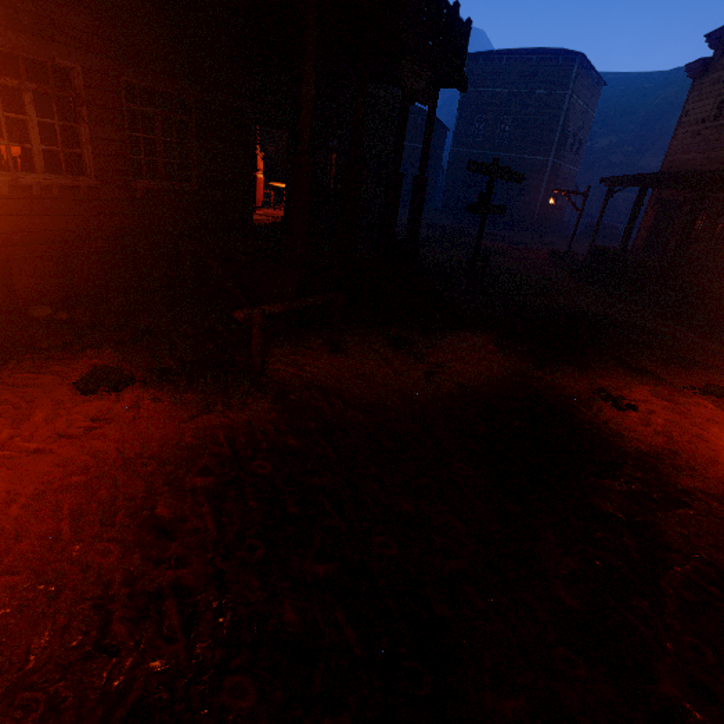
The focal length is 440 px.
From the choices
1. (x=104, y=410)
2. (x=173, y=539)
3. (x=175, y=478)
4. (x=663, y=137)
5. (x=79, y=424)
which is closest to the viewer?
(x=173, y=539)

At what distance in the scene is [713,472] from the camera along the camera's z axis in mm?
4901

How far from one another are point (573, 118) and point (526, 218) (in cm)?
745

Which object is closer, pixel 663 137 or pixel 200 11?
pixel 200 11

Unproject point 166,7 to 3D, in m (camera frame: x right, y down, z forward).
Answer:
(-3.04, -5.52, 7.34)

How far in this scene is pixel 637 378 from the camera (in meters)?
7.49

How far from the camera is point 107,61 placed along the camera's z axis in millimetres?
6784

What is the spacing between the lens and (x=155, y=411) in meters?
4.77

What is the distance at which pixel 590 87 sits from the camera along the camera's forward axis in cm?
3285

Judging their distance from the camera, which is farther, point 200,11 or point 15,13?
point 200,11

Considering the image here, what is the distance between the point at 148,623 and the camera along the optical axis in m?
2.62

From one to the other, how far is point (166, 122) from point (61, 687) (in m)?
22.6

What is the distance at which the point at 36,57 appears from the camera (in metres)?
6.02

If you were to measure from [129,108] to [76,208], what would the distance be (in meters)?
1.81

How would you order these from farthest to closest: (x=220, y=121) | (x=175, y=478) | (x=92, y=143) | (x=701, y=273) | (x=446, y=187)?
(x=446, y=187)
(x=701, y=273)
(x=220, y=121)
(x=92, y=143)
(x=175, y=478)

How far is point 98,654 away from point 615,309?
13707 mm

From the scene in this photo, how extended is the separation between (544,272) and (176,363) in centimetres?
1529

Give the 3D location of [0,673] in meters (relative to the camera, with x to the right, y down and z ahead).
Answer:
(-1.87, 1.62, 2.30)

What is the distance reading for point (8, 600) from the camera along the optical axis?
8.79ft

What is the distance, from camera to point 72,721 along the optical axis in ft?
7.00

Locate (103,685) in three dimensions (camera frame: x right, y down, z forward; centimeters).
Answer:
(-135, 170, 229)

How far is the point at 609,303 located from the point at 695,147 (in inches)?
353

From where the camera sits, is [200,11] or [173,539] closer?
[173,539]
